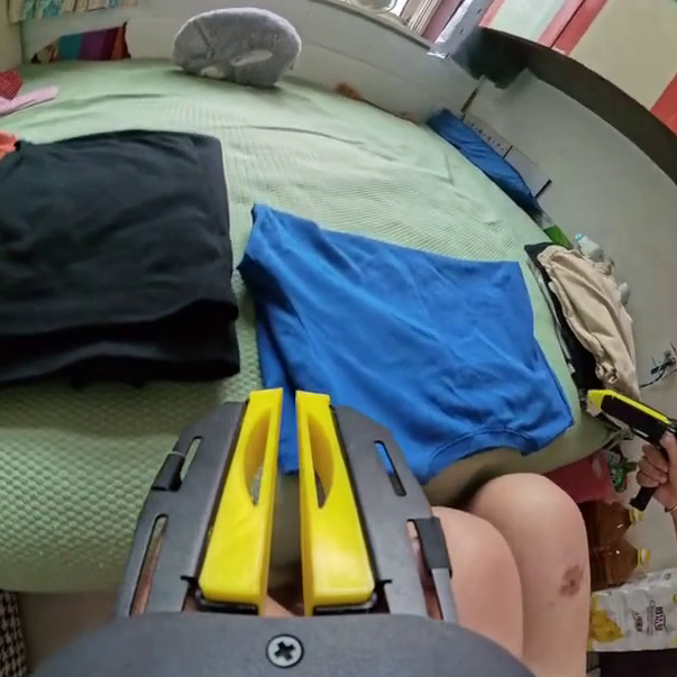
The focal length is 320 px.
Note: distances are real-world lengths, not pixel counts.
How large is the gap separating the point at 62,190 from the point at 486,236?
2.867 ft

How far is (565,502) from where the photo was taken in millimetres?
297

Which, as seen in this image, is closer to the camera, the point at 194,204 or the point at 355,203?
the point at 194,204

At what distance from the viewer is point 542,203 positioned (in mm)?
1492

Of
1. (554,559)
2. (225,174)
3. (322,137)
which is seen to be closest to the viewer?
(554,559)

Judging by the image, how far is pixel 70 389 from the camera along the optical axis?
0.689 feet

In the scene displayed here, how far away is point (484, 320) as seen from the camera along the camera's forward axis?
1.699 ft

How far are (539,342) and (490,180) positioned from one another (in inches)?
49.03

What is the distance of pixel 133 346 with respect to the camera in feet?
0.707

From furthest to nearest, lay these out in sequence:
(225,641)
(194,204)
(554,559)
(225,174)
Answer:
1. (225,174)
2. (194,204)
3. (554,559)
4. (225,641)

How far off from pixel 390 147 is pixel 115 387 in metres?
1.120

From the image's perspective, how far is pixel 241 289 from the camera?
0.356 metres

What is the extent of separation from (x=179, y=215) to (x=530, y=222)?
1.506 metres

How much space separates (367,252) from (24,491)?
50.8 centimetres

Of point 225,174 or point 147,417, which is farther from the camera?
point 225,174

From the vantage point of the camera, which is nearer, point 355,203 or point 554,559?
point 554,559

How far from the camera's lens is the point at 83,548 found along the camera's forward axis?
0.162m

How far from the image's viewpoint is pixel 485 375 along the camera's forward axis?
1.385 feet

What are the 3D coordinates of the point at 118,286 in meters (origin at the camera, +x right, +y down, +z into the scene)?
(-0.191, -0.055, 0.238)

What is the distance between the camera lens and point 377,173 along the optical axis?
728 millimetres

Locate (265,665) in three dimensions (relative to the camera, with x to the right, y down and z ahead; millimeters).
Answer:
(-10, 54, 32)

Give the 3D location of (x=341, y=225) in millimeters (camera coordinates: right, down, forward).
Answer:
(9, -189, 518)

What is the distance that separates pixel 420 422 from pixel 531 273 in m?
0.692
